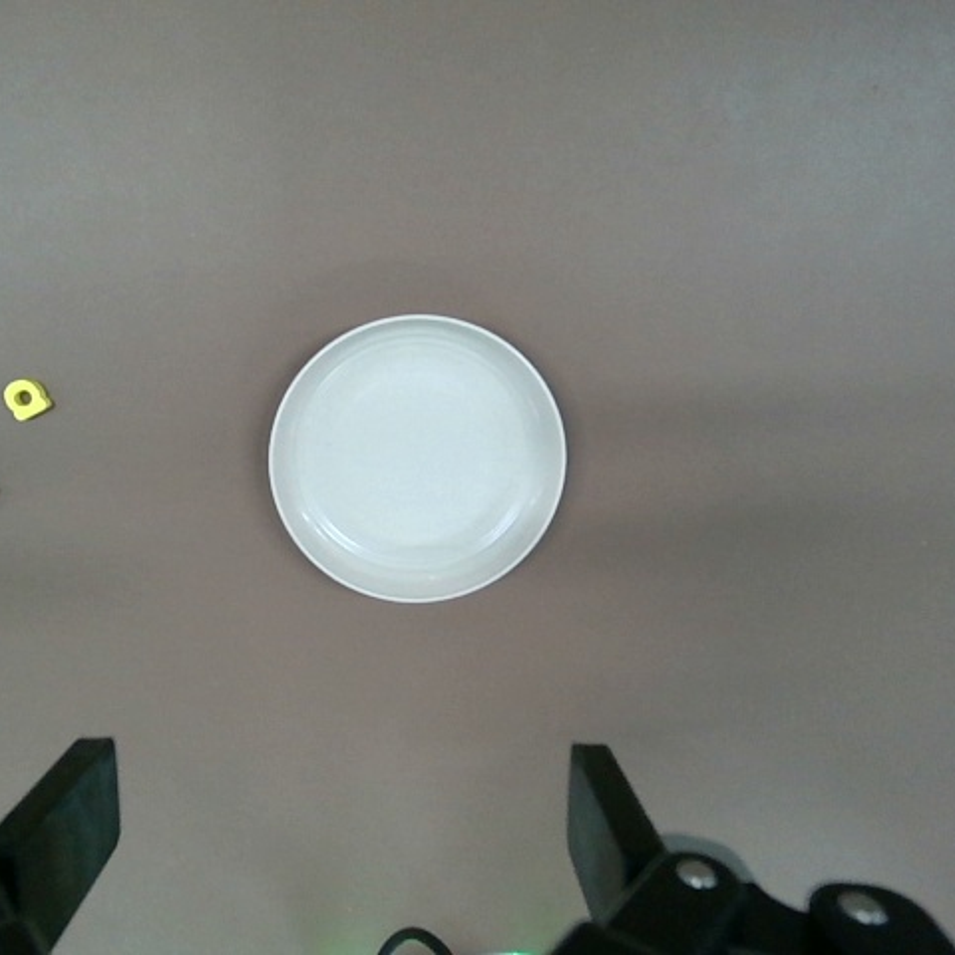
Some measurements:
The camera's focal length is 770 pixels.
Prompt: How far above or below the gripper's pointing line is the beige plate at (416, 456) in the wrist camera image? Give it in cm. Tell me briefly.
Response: Should be 3.3 centimetres up.

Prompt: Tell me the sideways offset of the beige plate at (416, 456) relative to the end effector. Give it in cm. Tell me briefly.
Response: About 2.5 centimetres right.

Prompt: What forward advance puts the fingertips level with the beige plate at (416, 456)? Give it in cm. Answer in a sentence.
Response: I'd say 37.6 centimetres.

